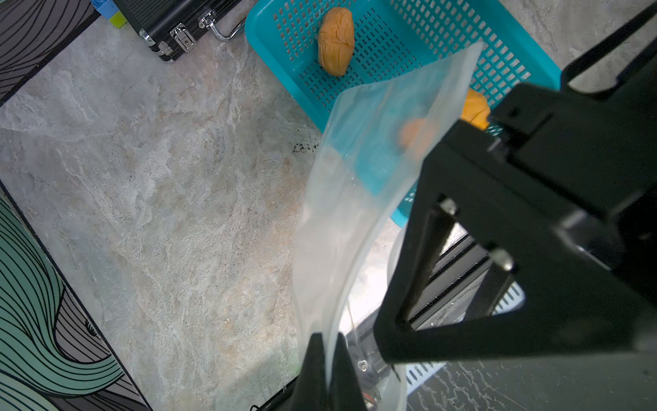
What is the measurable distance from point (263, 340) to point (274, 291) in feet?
0.265

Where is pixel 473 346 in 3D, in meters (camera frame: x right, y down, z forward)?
(0.048, 0.041, 0.073)

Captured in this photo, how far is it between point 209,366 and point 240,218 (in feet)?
0.815

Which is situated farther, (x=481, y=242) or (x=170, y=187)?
(x=170, y=187)

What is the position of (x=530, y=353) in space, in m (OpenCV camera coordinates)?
(0.055, 0.036, 0.061)

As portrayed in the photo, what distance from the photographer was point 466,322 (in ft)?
0.248

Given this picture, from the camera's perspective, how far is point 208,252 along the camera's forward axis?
0.407 meters

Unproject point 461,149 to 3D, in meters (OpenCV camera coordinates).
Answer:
(0.048, -0.020, 0.081)

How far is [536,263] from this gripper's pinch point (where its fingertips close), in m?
0.075

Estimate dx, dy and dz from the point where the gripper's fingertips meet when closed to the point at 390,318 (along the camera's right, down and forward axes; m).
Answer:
(0.029, -0.006, 0.005)

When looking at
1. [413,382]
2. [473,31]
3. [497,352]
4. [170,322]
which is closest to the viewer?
[497,352]

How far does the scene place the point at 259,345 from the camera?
0.399 meters

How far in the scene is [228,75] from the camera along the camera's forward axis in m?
0.413

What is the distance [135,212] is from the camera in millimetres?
415

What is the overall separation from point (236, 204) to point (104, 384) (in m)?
0.395

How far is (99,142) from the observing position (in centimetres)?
42.2

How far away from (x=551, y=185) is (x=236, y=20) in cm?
52.0

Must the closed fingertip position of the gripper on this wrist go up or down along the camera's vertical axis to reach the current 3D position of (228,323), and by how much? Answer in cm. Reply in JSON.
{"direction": "down", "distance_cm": 13.5}

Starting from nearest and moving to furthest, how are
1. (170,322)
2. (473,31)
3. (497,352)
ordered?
(497,352), (473,31), (170,322)

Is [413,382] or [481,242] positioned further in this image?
[413,382]

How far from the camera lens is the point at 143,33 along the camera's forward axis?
1.160ft

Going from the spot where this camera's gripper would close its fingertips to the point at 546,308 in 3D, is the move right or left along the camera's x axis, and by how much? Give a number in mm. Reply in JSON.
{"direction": "right", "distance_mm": 56}

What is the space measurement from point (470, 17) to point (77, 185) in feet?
2.275

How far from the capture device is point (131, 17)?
0.356 metres

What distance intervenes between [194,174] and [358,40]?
36.6cm

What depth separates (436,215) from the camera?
0.091 meters

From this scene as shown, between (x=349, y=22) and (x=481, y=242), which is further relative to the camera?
(x=349, y=22)
